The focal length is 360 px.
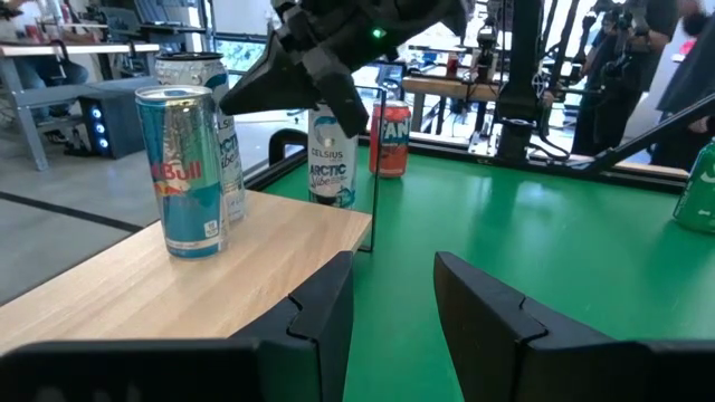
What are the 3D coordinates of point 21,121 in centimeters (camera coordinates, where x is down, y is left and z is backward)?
(-66.8, 274.5, -290.6)

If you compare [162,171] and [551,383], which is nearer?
[551,383]

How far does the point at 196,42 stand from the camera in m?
4.479

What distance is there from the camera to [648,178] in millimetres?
687

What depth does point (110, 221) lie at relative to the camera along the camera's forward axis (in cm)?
218.3

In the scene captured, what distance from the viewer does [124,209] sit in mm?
2414

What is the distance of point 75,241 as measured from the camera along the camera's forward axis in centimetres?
201.4

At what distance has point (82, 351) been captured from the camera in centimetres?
3.5

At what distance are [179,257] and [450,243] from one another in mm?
308

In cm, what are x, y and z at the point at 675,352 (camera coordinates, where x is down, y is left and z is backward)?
(1.5, -3.1, -3.5)

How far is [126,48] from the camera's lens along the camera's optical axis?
350.5 centimetres

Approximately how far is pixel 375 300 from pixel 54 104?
154.67 inches

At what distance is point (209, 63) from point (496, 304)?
0.311 m

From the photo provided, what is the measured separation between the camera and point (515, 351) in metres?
0.061

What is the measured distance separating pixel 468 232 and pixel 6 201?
3.167 metres

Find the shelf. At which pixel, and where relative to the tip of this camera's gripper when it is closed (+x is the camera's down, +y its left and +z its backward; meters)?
[201,283], offset (0.044, 0.137, -0.177)

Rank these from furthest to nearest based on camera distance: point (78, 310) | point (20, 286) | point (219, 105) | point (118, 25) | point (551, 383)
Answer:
point (118, 25) > point (20, 286) > point (219, 105) > point (78, 310) > point (551, 383)

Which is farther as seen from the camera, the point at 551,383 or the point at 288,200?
the point at 288,200
